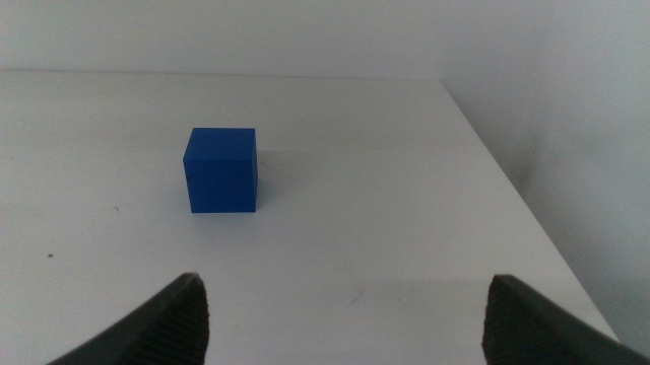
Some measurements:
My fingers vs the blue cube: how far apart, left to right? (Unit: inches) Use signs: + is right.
-3.5
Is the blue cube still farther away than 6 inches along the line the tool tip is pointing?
yes
